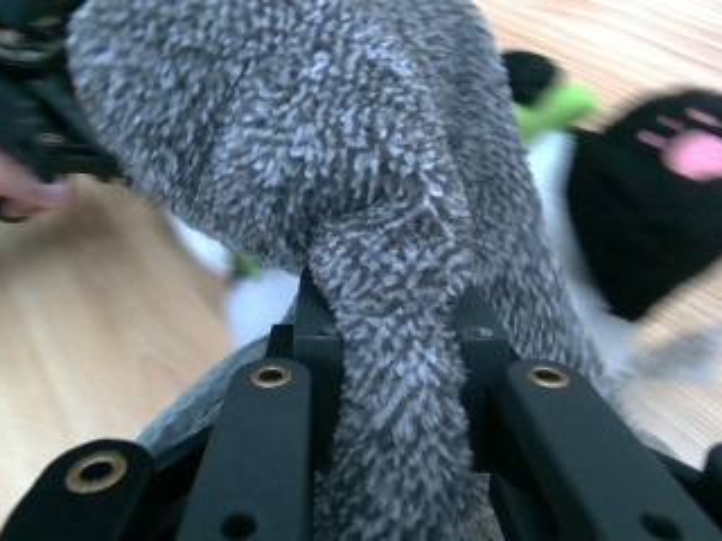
- The surface at 107,422 or the surface at 34,165, farther from camera?
[A] the surface at 107,422 [B] the surface at 34,165
- A
- The surface at 32,366 or the surface at 409,156, farther from camera?
[A] the surface at 409,156 [B] the surface at 32,366
- B
- The surface at 693,48 or the surface at 375,273, farther from camera?
[A] the surface at 375,273 [B] the surface at 693,48
- B
- Range to the surface at 269,172?
[A] 0.04m [B] 0.02m [C] 0.08m [D] 0.19m
- C
